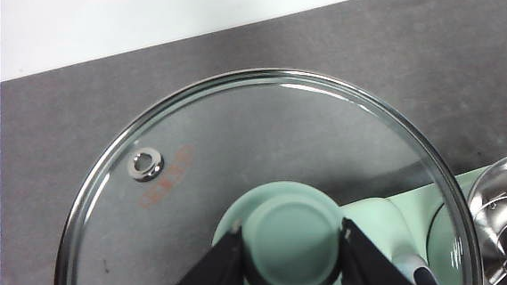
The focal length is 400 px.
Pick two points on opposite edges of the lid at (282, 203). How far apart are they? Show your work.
True size ≈ 14.8 cm
Edges: (70, 212), (462, 196)
Size in the image = √((462 − 70)² + (212 − 196)²) = 392 px
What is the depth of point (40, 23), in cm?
48.1
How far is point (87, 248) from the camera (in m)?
0.147
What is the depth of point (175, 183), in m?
0.169
